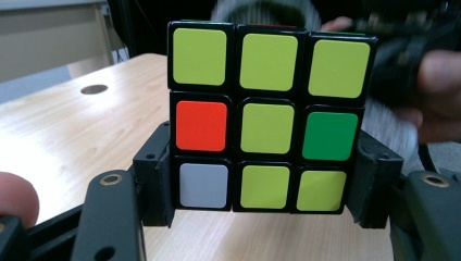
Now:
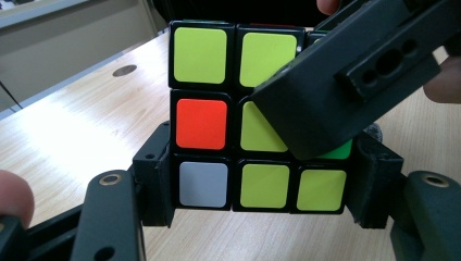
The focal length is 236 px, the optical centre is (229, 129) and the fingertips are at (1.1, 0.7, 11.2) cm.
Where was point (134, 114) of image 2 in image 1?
[111, 134]
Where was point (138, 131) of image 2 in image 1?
[118, 151]
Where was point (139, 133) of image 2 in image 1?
[118, 153]
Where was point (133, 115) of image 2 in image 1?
[110, 135]
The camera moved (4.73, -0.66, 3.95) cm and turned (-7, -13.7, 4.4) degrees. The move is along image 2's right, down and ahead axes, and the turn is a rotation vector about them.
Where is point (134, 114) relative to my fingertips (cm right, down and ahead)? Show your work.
Match in image 1: (111, 134)
Lens distortion: small
Without the rotation = (111, 134) rotated by (7, 13.7, -4.4) degrees = (174, 112)
Disparity in x = 174 - 134 = 40 px
Pixels from centre = 174 - 229 = -55 px
Depth = (focal length * move right - pixels from centre * move ahead) / disparity = (236 * 4.73 - (-55) * 3.95) / 40 = (1116.28 - (-217.25)) / 40 = 1333.53 / 40 = 33.3 cm
Right of the camera = (x - centre x) * depth / focal length = (134 - 229) * 33.3 / 236 = -13.4 cm
Down from the camera = (y - centre y) * depth / focal length = (114 - 129) * 33.3 / 236 = -2.1 cm
From the fingertips = (right, down, depth) - fingertips = (-13.4, -2.1, 33.3) - (1.1, 0.7, 11.2) = (-14.5, -2.8, 22.1) cm
Between the fingers? no
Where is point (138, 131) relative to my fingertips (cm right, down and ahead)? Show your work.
Match in image 1: (118, 151)
Lens distortion: small
Without the rotation = (118, 151) rotated by (7, 13.7, -4.4) degrees = (182, 127)
Disparity in x = 182 - 138 = 44 px
Pixels from centre = 182 - 229 = -47 px
Depth = (focal length * move right - pixels from centre * move ahead) / disparity = (236 * 4.73 - (-47) * 3.95) / 44 = (1116.28 - (-185.65)) / 44 = 1301.93 / 44 = 29.6 cm
Right of the camera ≈ -11.4 cm
Down from the camera ≈ 0.1 cm
From the fingertips = (right, down, depth) - fingertips = (-11.4, 0.1, 29.6) - (1.1, 0.7, 11.2) = (-12.5, -0.6, 18.4) cm
Between the fingers? no
